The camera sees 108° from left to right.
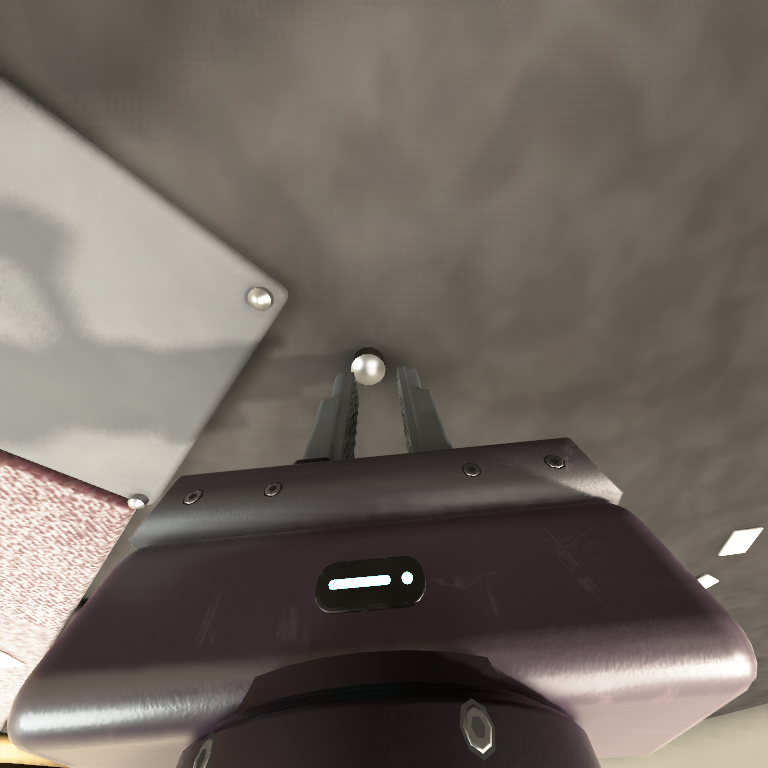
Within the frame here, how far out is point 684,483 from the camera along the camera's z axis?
0.25 meters

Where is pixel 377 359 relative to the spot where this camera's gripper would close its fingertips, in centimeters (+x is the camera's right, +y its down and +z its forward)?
(0.0, -1.5, 0.7)

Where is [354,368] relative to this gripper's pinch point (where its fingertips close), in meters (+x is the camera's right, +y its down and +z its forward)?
(-0.014, -0.010, 0.008)

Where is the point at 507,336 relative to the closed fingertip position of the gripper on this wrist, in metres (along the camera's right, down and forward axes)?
(0.085, -0.031, 0.016)

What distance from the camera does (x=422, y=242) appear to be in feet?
0.50

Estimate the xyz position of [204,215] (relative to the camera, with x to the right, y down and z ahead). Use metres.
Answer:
(-0.093, -0.087, 0.143)

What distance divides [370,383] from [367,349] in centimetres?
2.2

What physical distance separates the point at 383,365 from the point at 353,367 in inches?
0.74

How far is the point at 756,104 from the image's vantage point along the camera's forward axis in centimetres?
12.9

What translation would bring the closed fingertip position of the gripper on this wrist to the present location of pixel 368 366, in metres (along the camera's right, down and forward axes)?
(-0.006, -0.011, 0.006)

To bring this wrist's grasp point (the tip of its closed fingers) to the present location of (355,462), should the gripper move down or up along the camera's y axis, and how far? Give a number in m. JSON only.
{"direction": "down", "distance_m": 0.022}

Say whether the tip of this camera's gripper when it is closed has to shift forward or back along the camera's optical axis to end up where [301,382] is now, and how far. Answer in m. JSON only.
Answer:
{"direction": "forward", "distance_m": 0.027}

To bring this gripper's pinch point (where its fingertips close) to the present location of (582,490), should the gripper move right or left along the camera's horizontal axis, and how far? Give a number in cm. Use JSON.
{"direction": "right", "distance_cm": 4.8}

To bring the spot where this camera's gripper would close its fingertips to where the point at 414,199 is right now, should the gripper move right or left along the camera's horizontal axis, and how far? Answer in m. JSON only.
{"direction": "right", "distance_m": 0.020}

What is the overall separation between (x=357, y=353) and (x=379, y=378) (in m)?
0.02

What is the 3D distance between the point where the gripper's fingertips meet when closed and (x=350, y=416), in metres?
0.04

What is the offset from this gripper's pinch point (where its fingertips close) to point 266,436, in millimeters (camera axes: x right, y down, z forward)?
(-86, 40, 48)

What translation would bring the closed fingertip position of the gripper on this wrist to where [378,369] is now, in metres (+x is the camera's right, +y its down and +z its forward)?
(0.001, -0.009, 0.008)

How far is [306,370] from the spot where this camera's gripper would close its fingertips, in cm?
5.4

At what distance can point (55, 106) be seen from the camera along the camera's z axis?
0.399 ft
